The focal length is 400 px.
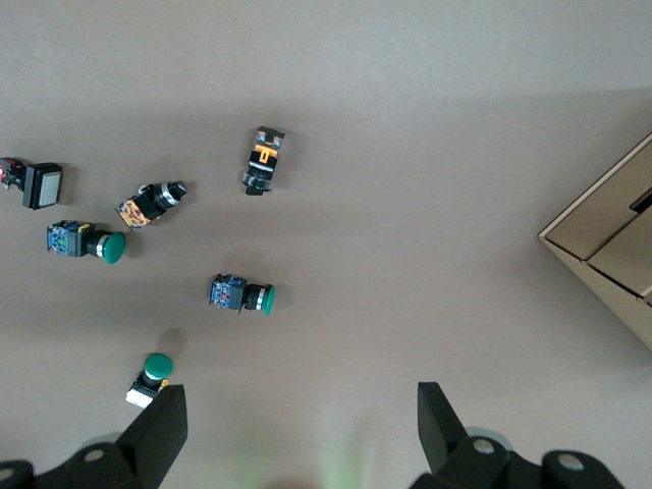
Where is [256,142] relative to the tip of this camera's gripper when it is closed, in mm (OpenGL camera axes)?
(-68, 173, -264)

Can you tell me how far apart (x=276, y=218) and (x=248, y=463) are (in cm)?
42.3

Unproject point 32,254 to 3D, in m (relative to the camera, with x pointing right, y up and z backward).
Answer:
(-0.377, -0.010, -0.497)

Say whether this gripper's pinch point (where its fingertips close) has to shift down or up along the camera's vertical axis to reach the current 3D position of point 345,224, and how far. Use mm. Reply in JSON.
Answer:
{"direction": "up", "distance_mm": 87}

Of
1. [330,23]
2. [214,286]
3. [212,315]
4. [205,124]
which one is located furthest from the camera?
[212,315]

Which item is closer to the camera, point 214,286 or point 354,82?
point 354,82

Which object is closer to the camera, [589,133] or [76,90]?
[76,90]

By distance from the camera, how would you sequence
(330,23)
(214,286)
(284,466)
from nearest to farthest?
(330,23), (214,286), (284,466)

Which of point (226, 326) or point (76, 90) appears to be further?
point (226, 326)

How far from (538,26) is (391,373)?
0.473 metres

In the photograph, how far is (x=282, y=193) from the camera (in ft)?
1.569

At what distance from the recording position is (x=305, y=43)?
419mm

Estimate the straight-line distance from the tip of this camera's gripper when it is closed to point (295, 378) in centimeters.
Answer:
44.0

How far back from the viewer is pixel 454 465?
0.320 ft

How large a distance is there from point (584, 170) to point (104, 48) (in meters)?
0.567

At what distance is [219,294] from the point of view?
49.5 cm

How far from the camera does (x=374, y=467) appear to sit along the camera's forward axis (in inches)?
25.69

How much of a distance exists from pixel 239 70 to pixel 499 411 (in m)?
0.610

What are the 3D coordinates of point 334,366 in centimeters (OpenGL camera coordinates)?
(0.9, -17.5, -57.4)

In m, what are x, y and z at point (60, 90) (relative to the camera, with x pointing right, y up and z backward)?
(-0.294, 0.171, -0.429)

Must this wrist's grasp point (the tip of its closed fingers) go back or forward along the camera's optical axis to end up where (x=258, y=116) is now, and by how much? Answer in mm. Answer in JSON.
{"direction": "forward", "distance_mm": 281}

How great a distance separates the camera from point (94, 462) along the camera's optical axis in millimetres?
100

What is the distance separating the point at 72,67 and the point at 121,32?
6.8 cm

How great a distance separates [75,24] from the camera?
407 millimetres

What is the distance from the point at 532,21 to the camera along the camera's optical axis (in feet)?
1.370

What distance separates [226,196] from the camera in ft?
1.566

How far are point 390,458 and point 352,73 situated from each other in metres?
0.587
